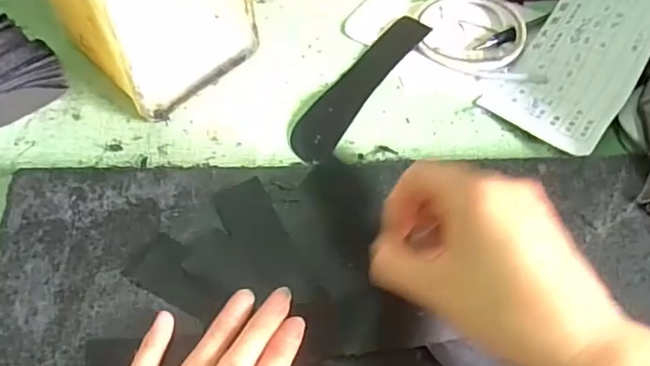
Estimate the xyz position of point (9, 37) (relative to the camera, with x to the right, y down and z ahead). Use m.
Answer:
(-0.230, -0.106, 0.394)

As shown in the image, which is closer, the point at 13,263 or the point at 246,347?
the point at 246,347

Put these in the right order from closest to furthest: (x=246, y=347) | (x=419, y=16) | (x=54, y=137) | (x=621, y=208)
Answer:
1. (x=246, y=347)
2. (x=621, y=208)
3. (x=54, y=137)
4. (x=419, y=16)

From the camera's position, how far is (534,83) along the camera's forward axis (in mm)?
430

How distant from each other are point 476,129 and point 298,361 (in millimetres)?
228

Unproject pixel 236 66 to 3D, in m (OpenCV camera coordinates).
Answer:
(-0.071, -0.093, 0.429)

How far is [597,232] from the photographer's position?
0.345m

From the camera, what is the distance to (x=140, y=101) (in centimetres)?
37.4

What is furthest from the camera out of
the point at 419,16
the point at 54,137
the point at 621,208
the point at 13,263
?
the point at 419,16

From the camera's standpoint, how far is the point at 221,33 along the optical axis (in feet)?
1.330

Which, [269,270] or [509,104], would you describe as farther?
[509,104]

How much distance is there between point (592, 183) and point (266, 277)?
0.230 m

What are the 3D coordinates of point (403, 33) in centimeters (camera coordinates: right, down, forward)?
(6.5, -12.5, 44.9)

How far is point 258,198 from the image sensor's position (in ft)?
1.136

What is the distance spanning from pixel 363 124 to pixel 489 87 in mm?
111

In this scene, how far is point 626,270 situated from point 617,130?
0.422 feet

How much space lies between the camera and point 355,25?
460 mm

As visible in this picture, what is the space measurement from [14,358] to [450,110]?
1.110ft

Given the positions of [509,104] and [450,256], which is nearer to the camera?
[450,256]

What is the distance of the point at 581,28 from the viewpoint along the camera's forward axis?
424 mm

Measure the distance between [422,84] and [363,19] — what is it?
0.082 metres

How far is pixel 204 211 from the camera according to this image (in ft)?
1.120

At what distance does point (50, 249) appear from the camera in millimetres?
323
